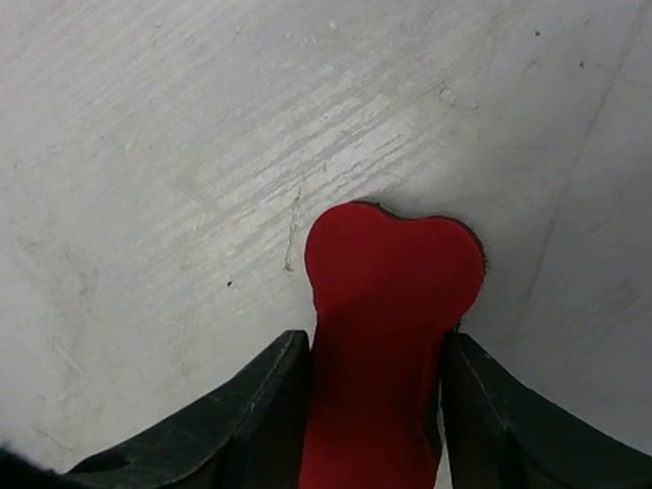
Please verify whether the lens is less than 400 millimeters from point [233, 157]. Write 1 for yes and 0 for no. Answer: 1
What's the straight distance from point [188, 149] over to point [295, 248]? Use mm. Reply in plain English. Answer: It's about 36 millimeters.
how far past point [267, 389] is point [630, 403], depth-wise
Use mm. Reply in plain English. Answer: 42 millimeters behind.
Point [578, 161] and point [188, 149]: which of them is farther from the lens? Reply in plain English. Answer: Point [188, 149], I'd say.
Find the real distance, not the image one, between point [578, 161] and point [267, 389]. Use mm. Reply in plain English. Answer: 87 millimeters or so.
